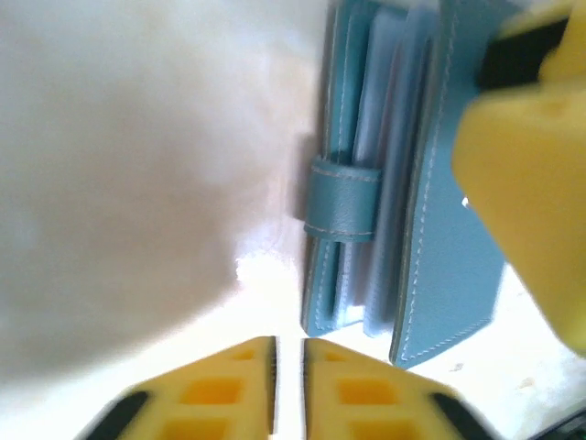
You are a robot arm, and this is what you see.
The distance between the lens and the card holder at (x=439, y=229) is 10.0 cm.
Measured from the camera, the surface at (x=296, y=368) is 13.0 cm away.
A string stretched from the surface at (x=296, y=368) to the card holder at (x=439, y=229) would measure 7.1 cm.
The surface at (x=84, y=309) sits 8.7 cm from the camera.
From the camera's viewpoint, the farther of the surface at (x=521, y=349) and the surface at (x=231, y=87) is the surface at (x=521, y=349).
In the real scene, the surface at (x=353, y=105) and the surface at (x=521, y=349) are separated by 21.7 cm, point to point.
